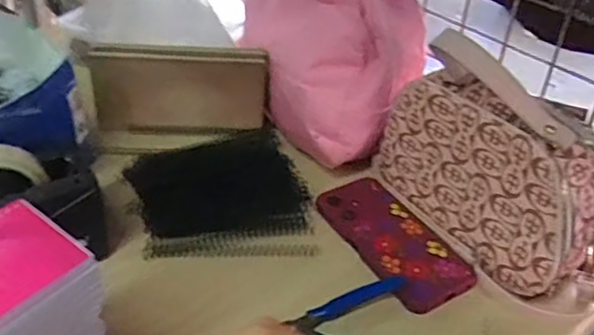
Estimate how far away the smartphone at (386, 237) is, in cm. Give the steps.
Opposite edges: (338, 186), (451, 299)
Actual size parallel to the image plane ≈ 15.7 cm
Apparent size = √((451 − 338)² + (299 − 186)²) = 160 px
Focal length ≈ 600 px
Depth = focal length × actual size ÷ apparent size = 600 × 15.7 ÷ 160 = 58.9 cm
